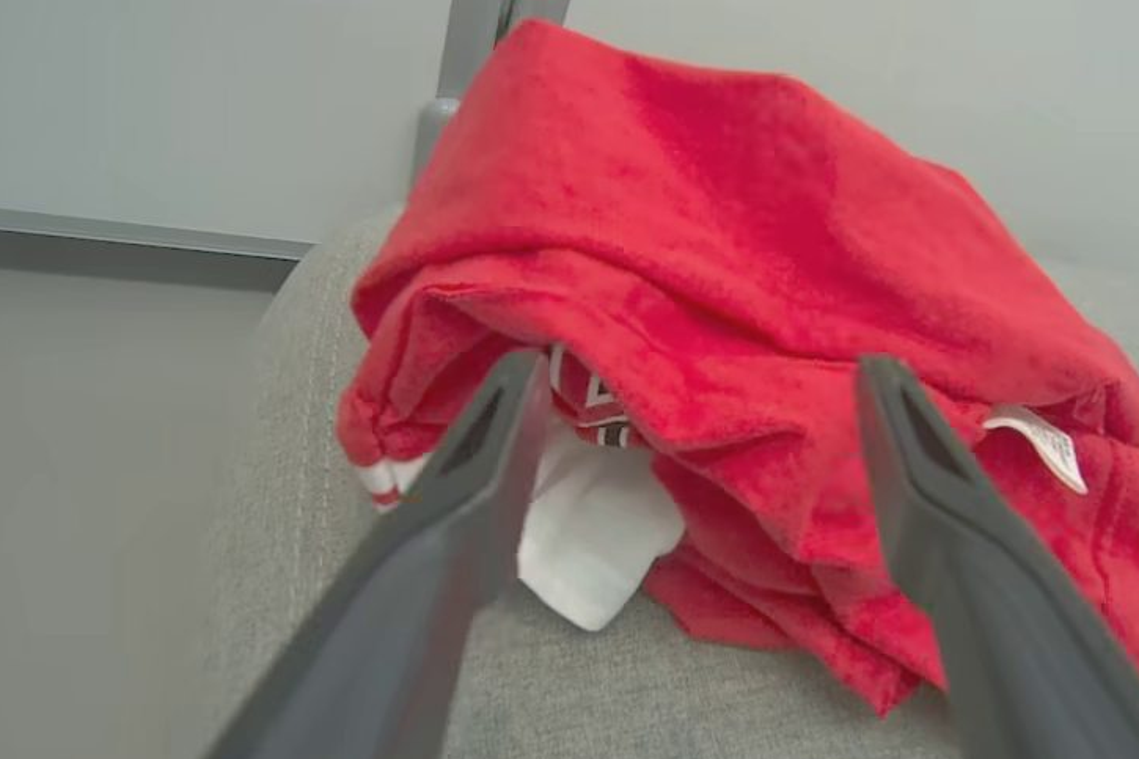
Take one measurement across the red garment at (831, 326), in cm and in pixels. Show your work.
Real size ≈ 13.6 cm
Endpoints: (680, 623), (917, 160)
Apparent size = √((917 − 680)² + (623 − 160)²) = 520 px
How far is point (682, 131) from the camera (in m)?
0.181
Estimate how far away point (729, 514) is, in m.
0.188
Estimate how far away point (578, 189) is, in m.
0.165
